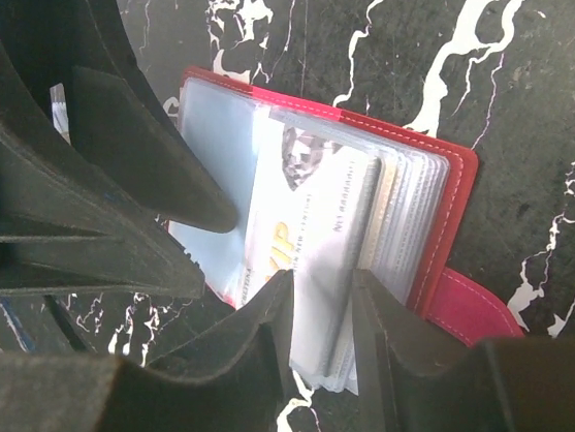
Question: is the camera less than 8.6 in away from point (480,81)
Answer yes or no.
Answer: Yes

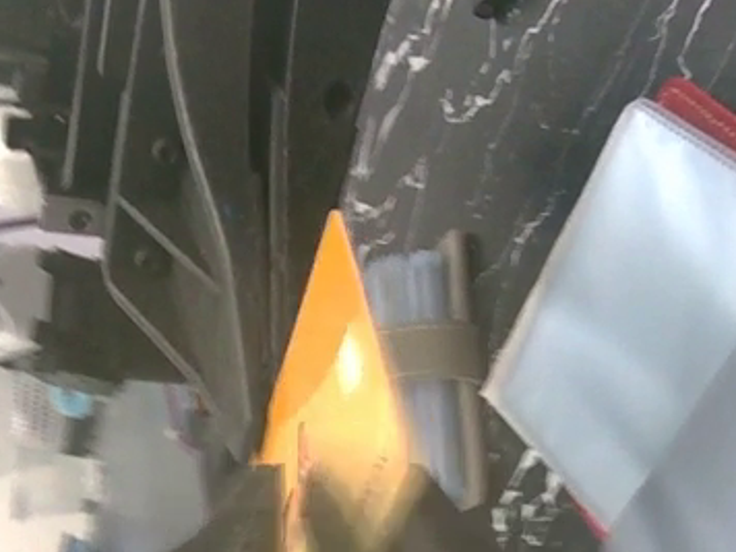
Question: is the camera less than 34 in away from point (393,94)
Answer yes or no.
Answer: Yes

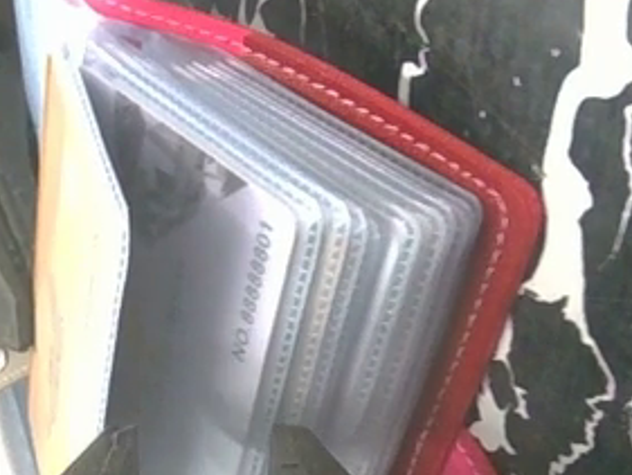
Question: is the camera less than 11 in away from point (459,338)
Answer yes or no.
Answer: Yes

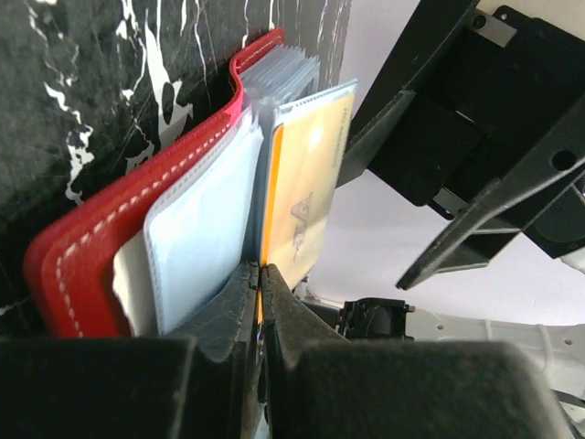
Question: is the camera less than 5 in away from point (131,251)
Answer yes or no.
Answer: Yes

